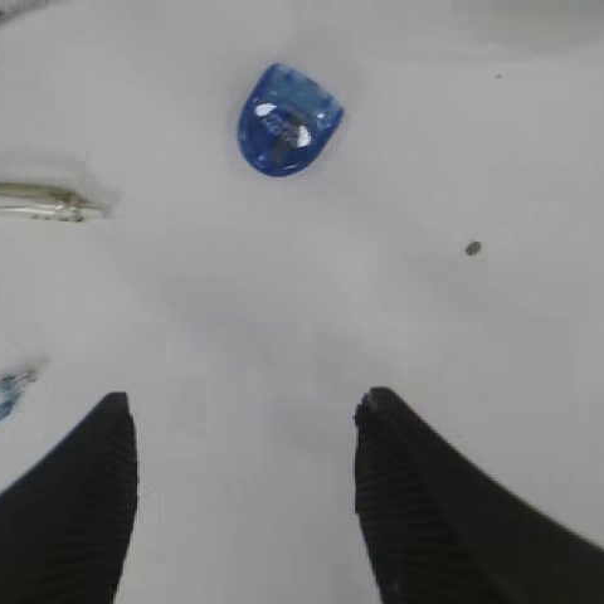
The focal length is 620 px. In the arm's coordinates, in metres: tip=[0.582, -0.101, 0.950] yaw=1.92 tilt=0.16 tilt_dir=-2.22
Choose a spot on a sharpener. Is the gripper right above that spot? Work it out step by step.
Sharpener: at (287, 120)
Spot straight below the gripper: (267, 233)
Offset right in the picture: about 0.008 m
Offset up in the picture: about 0.049 m
Picture right, in the arm's axes = (cos(yaw), sin(yaw)) = (cos(1.92), sin(1.92)) = (-0.342, 0.940)
Picture up, in the arm's axes = (-sin(yaw), cos(yaw)) = (-0.940, -0.342)
Move = offset right * picture right + offset up * picture up = 0.008 * (-0.342, 0.940) + 0.049 * (-0.940, -0.342) = (-0.049, -0.009) m
Goal = tip + move = (0.582, -0.101) + (-0.049, -0.009) = (0.533, -0.110) m
Distance to move = sqrt((-0.049)^2 + (-0.009)^2) = 0.050 m
Lined up (within 0.02 m)? 0.050 >= 0.02, so no
